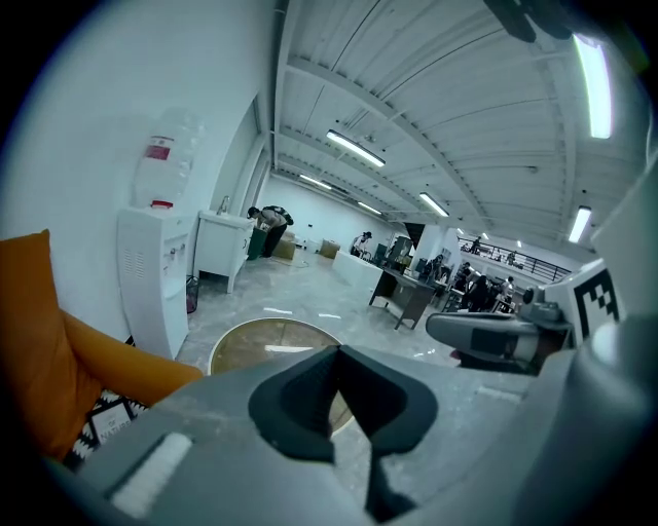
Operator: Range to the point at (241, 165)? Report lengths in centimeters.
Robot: about 238.5 centimeters
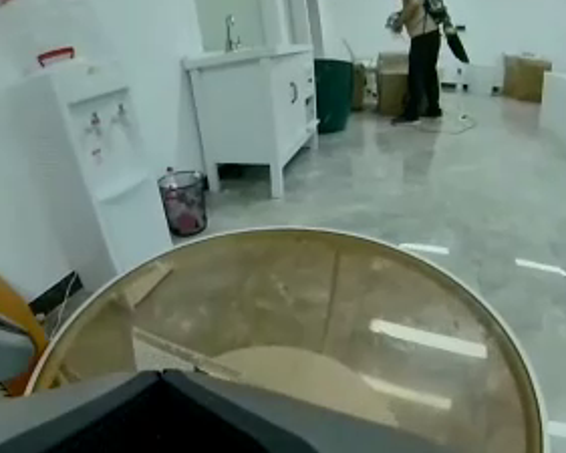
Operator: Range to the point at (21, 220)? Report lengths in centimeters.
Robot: about 72.9 centimeters
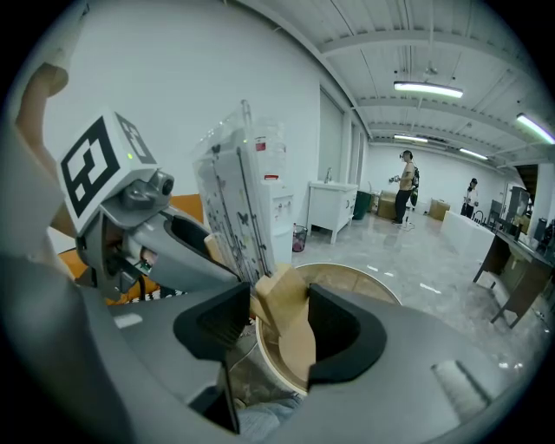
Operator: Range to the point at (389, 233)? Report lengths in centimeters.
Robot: about 194.8 centimeters
